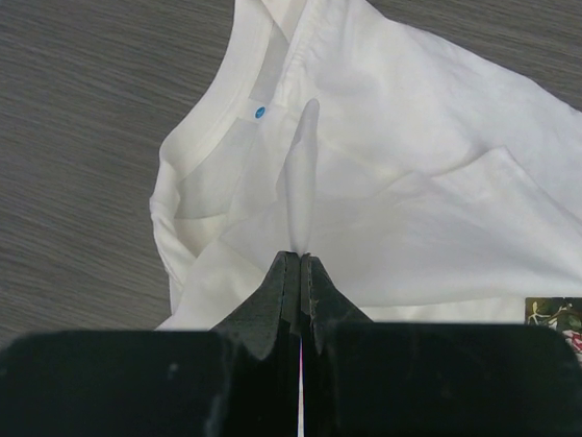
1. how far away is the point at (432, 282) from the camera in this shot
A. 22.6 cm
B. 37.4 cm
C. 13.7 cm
A
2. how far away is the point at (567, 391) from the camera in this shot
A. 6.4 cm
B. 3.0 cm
B
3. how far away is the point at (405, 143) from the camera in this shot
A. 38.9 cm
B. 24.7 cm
B
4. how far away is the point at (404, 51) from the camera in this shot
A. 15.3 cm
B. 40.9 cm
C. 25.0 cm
C
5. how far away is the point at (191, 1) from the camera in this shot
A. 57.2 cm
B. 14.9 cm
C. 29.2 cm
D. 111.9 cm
C
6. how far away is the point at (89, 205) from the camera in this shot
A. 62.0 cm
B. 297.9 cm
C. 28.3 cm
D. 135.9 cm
C
